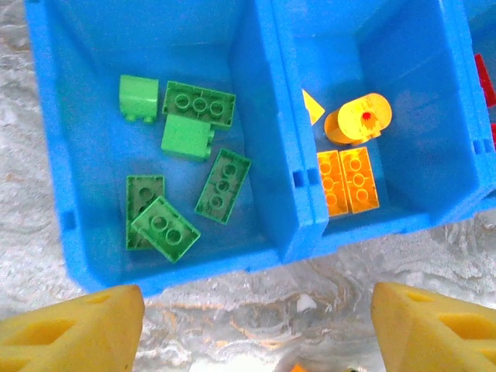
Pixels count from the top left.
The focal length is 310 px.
Operator: To push the green lego at [231, 167] closer to the yellow lego at [355, 162], which way in the camera image should the gripper shove it, right or left?
Robot: right
Operator: If a strip of tape covers one side edge of the picture far enough to hide the yellow lego at [355, 162] but not the green lego at [231, 167], which edge is it on: left or right?
Robot: right
